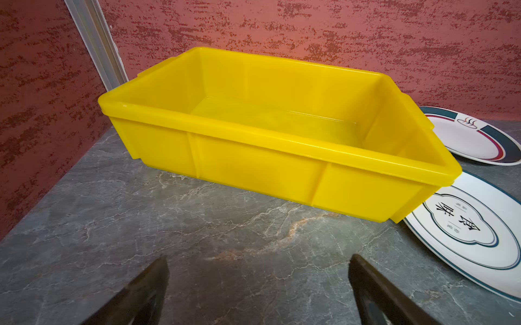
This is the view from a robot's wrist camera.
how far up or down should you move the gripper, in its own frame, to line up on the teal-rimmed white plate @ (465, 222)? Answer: The up/down offset of the teal-rimmed white plate @ (465, 222) from the tool axis, in the gripper's frame, is 78 millimeters down.
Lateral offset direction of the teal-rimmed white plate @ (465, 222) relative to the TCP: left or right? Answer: Relative to my fingers, the teal-rimmed white plate @ (465, 222) is on my right.
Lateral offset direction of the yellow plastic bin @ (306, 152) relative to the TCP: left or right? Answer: Relative to my fingers, the yellow plastic bin @ (306, 152) is on my right.
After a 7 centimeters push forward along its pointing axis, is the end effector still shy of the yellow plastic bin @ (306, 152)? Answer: Yes
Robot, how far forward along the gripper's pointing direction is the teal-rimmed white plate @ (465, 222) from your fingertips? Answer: Ignoring sideways offset, the teal-rimmed white plate @ (465, 222) is ahead of the fingertips along the tool axis by 107 millimeters.
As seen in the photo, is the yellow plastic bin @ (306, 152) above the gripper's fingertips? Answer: Yes.
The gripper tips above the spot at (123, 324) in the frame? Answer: Yes.
